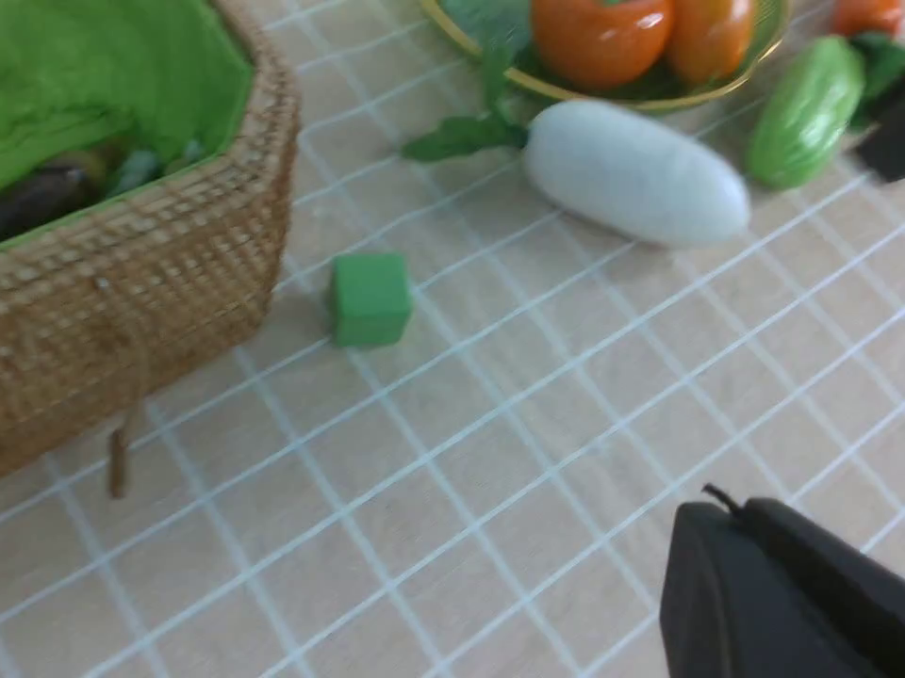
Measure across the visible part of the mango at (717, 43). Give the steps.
Real size ≈ 4.8 cm
Endpoints: (667, 43), (750, 43)
Apparent size = 750 - 667 = 83 px
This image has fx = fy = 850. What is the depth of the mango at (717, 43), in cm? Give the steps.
Distance from the camera = focal length * real size / apparent size = 850 * 4.8 / 83 = 49.2 cm
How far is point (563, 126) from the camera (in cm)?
46.1
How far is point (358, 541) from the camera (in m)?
0.392
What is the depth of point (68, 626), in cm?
35.2
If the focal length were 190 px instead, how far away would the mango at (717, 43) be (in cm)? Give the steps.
Distance from the camera = focal length * real size / apparent size = 190 * 4.8 / 83 = 11.0 cm
